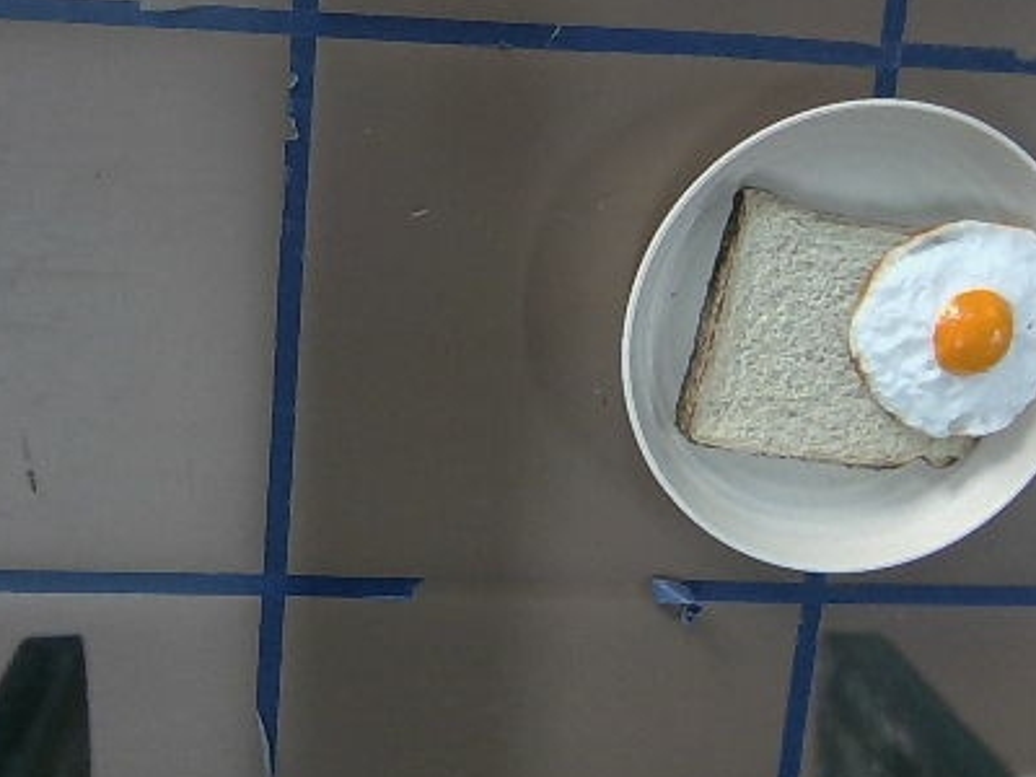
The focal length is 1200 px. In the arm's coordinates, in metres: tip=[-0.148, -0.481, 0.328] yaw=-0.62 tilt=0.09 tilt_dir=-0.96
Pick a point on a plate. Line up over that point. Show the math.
Plate: at (907, 164)
Where the gripper would land: (318, 261)
Error right in the picture: about 0.242 m
Error up in the picture: about 0.034 m
Picture right, in the arm's axes = (cos(yaw), sin(yaw)) = (cos(-0.62), sin(-0.62)) = (0.814, -0.581)
Picture up, in the arm's axes = (-sin(yaw), cos(yaw)) = (0.581, 0.814)
Move = error right * picture right + error up * picture up = 0.242 * (0.814, -0.581) + 0.034 * (0.581, 0.814) = (0.217, -0.113) m
New position = tip + move = (-0.148, -0.481) + (0.217, -0.113) = (0.069, -0.594) m
Distance to move = sqrt(0.217^2 + (-0.113)^2) = 0.245 m
Lined up to begin with (within 0.02 m)? 0.245 >= 0.02, so no
